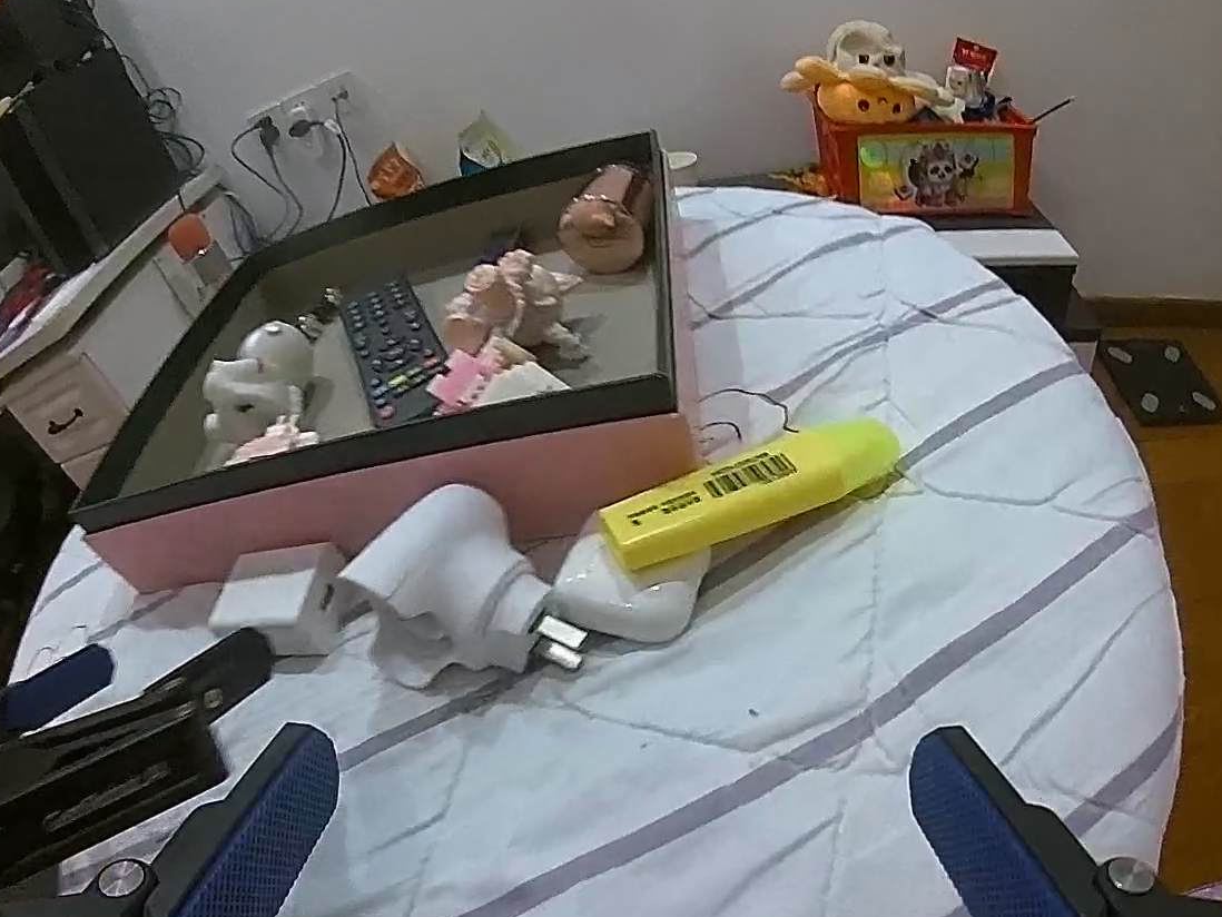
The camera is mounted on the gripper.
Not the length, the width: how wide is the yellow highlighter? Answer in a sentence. The yellow highlighter has a width of 2.4 centimeters.
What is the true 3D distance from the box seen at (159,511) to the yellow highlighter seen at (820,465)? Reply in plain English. Straight-line distance, the box seen at (159,511) to the yellow highlighter seen at (820,465): 25.3 centimeters.
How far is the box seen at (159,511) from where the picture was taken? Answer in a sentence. The box seen at (159,511) has a depth from the camera of 23.7 centimeters.
